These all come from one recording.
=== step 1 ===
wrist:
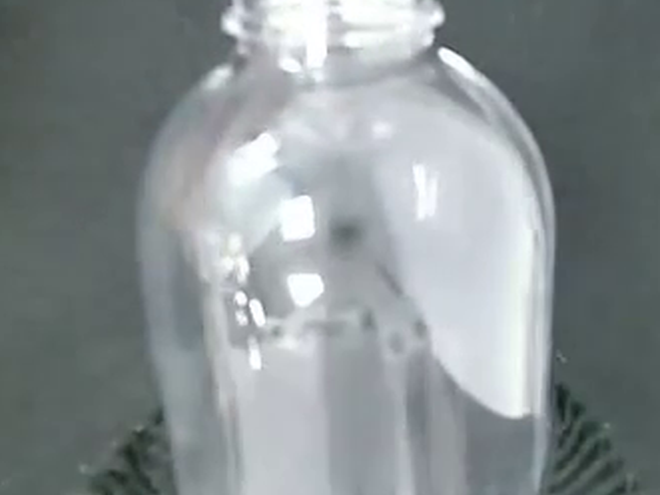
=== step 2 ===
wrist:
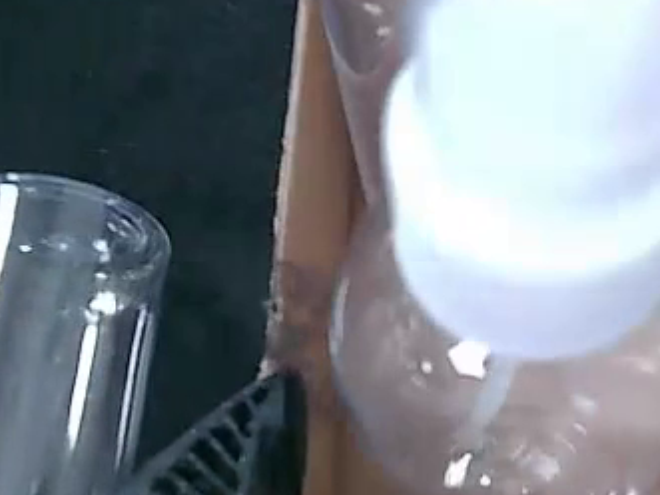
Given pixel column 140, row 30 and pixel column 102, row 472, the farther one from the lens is pixel column 140, row 30.
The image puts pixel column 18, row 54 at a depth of 212 millimeters.
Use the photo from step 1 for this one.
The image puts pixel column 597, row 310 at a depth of 171 millimeters.
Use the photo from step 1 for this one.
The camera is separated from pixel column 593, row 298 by 171 millimeters.
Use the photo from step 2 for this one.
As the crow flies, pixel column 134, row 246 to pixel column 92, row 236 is 9 millimeters.
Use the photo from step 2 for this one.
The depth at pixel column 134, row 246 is 185 millimeters.
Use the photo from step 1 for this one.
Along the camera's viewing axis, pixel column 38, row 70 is 149 millimeters out.
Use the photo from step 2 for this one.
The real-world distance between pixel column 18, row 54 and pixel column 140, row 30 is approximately 28 millimeters.
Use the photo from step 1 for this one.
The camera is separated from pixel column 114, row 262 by 157 millimeters.
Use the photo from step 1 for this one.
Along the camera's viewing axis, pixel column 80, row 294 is 157 millimeters out.
